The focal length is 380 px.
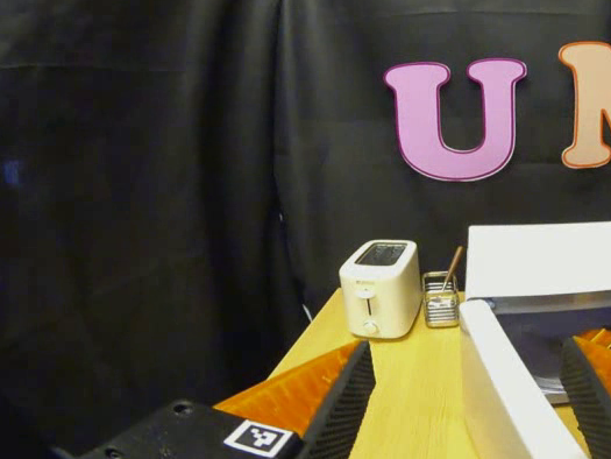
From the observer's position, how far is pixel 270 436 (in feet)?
0.284

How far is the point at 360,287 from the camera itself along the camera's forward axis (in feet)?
2.091

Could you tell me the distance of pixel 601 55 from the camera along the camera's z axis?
1.588 feet

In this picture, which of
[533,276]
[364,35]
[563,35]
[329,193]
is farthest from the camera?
[329,193]

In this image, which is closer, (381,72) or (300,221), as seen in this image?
(381,72)

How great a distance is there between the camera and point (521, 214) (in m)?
0.685

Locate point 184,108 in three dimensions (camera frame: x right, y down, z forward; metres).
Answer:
(-0.250, -0.237, 0.659)

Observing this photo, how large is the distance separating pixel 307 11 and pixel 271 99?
9.89 inches

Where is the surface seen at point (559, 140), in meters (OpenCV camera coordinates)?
(0.498, -0.202, 0.594)

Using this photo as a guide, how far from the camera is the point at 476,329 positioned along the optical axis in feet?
0.998

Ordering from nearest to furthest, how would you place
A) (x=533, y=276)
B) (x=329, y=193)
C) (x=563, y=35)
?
(x=533, y=276)
(x=563, y=35)
(x=329, y=193)

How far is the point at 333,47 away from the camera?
749 millimetres

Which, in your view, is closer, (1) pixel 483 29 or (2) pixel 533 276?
(2) pixel 533 276

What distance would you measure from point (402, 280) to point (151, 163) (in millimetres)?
494

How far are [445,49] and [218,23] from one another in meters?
0.496

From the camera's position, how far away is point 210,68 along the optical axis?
2.259ft

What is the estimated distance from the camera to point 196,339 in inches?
27.58

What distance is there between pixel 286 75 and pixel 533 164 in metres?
0.602

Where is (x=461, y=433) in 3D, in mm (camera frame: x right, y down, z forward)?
(171, 327, 412)

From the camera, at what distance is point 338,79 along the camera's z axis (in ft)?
2.523

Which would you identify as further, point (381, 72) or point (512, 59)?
point (381, 72)

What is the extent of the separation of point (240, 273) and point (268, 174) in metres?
0.263

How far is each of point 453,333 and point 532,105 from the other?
54.5cm
